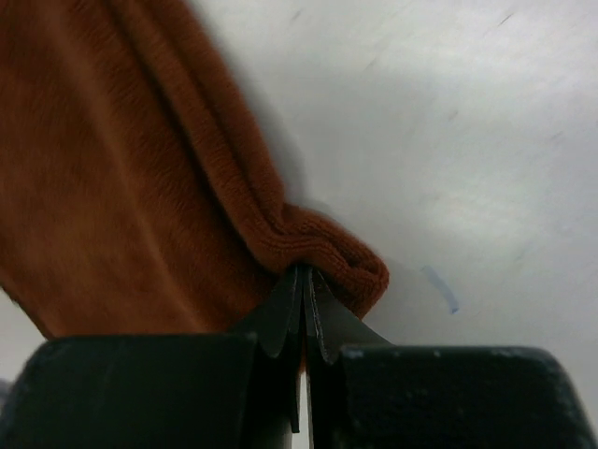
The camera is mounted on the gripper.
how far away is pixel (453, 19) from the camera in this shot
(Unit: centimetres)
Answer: around 11.4cm
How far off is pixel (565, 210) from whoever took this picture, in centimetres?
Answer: around 12.8cm
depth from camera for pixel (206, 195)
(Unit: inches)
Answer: around 5.8in
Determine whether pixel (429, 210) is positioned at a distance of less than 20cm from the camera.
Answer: yep
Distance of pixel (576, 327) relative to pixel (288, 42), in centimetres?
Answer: around 15.4cm
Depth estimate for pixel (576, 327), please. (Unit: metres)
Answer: around 0.143m
